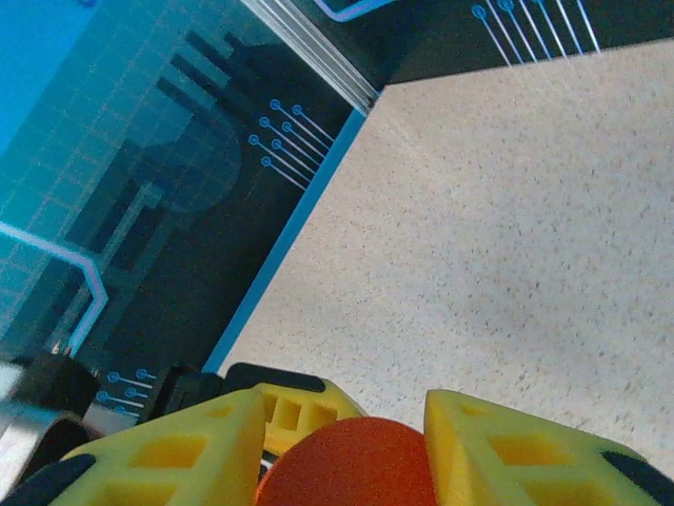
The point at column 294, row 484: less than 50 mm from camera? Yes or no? No.
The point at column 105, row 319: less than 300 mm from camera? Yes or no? No.
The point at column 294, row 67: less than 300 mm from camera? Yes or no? No.
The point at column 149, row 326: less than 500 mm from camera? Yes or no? No.
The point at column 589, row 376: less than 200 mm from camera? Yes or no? No.
